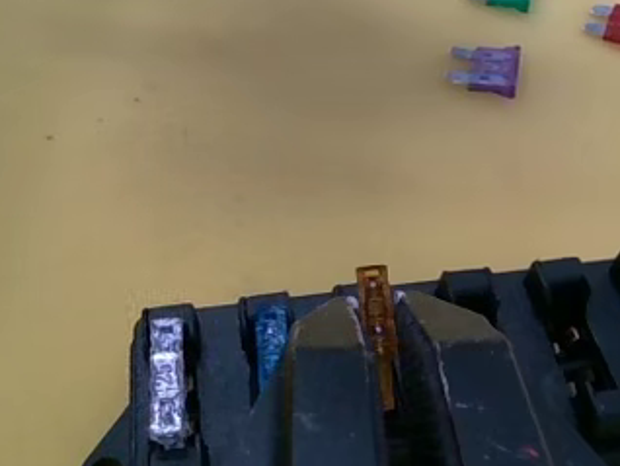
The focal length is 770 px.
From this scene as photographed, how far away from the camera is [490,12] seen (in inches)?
8.94

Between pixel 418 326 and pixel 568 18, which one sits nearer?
pixel 418 326

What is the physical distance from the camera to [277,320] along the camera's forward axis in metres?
0.12

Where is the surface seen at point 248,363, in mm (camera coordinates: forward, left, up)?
(121, 10, -21)

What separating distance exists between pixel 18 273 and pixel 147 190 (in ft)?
0.12

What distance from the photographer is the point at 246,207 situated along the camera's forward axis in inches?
6.92

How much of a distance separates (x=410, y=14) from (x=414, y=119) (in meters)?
0.05

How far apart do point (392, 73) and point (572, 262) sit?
9.7 centimetres

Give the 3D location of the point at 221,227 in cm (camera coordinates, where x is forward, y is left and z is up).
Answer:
(17.2, 2.0, 0.1)

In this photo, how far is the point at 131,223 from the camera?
0.563ft

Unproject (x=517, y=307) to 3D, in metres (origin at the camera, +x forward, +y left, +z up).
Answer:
(0.128, -0.035, -0.013)

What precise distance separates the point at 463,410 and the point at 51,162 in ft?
0.46

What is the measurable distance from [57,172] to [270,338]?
0.276 ft

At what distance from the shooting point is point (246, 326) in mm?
125

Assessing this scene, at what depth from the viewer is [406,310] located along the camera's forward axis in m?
0.10

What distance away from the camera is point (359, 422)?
0.07 m

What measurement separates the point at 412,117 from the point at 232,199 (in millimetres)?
53

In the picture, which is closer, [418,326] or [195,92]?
[418,326]

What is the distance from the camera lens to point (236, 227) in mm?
172

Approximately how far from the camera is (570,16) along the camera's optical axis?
0.23 metres
